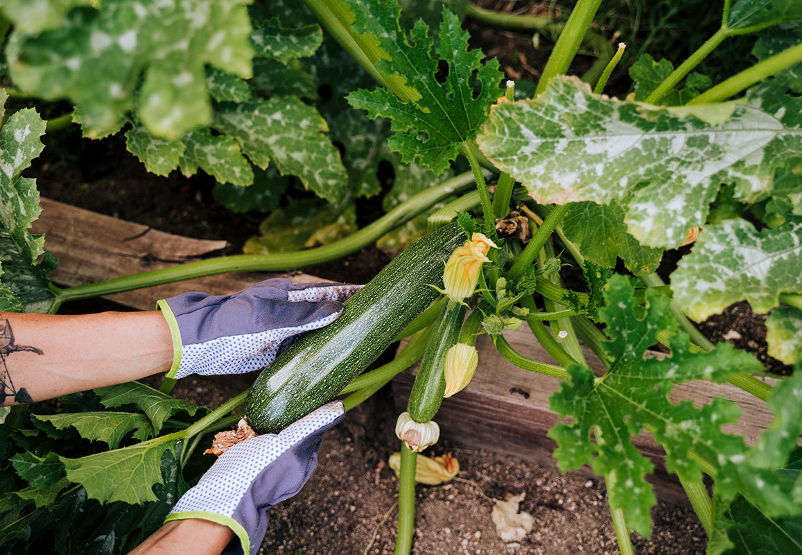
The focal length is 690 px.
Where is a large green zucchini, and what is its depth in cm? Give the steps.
Pixel: (351, 336)
Opposite edges: (251, 426), (462, 233)
Size in the image = √((462 - 251)² + (426 - 233)²) = 286 px
Physical size ≈ 28.1 cm
Distance = focal length × physical size / size in the image = 690 × 28.1 / 286 = 67.8 cm
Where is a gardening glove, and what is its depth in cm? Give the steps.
Pixel: (246, 325)
Opposite edges: (172, 344), (360, 286)
Size in the image = √((360 - 172)² + (344 - 286)²) = 197 px
Physical size ≈ 19.5 cm
Distance = focal length × physical size / size in the image = 690 × 19.5 / 197 = 68.3 cm
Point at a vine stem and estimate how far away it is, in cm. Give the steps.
Pixel: (275, 259)
Opposite edges: (54, 306), (471, 182)
Size in the image = √((471 - 54)² + (306 - 182)²) = 435 px
Physical size ≈ 51.7 cm
Distance = focal length × physical size / size in the image = 690 × 51.7 / 435 = 82.0 cm
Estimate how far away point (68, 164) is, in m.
1.038
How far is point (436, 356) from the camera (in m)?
0.674
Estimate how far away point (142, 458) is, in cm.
63.5
